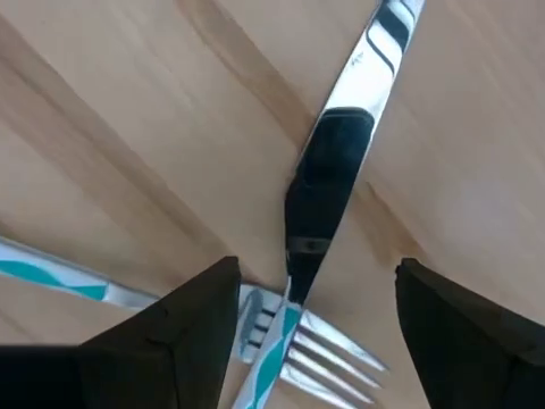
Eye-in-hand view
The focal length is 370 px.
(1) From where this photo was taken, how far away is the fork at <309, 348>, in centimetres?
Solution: 12.4 centimetres.
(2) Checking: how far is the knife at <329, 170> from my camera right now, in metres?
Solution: 0.107 metres.
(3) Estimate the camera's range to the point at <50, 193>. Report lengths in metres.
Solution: 0.112 metres.
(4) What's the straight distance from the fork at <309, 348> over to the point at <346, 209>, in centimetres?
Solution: 4.9 centimetres.
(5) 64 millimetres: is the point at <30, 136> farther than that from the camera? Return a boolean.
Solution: True
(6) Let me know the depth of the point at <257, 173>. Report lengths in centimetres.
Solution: 11.0 centimetres.
